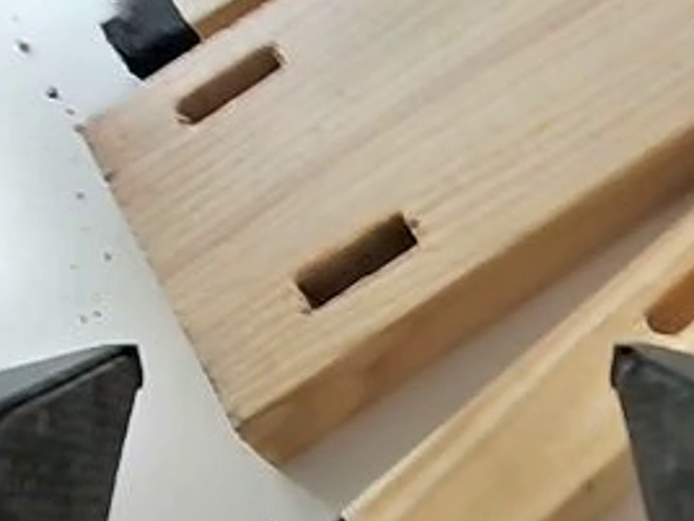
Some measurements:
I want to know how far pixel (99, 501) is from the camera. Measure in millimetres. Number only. 89
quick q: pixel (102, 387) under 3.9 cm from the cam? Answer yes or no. No
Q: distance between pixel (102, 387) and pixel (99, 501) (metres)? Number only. 0.013
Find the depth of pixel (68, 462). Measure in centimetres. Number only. 8.3
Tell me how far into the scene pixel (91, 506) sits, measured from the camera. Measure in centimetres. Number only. 8.8
